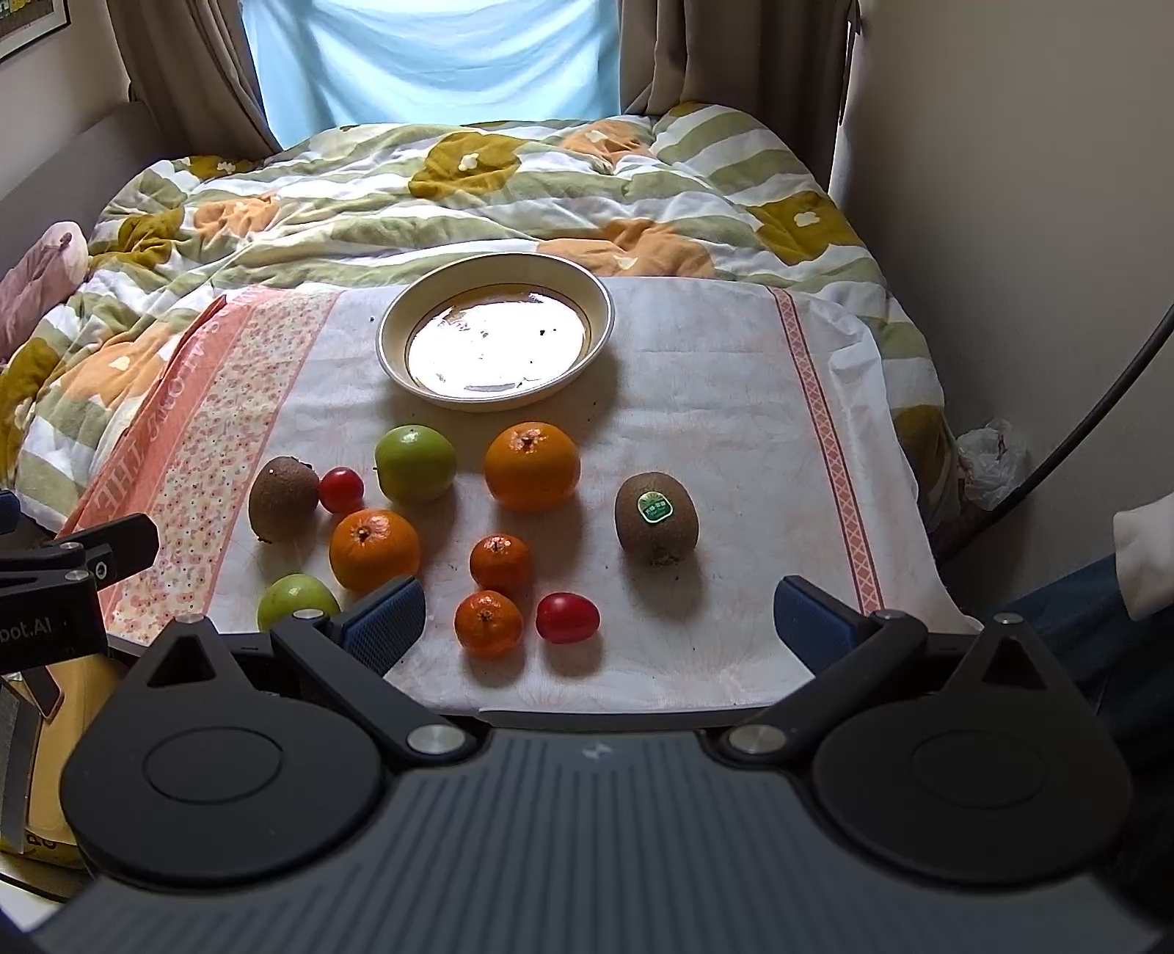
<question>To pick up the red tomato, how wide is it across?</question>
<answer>3.7 cm</answer>
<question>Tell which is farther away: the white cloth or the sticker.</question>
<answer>the white cloth</answer>
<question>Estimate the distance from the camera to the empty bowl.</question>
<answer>45.7 cm</answer>
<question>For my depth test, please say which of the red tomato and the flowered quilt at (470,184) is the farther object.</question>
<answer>the flowered quilt</answer>
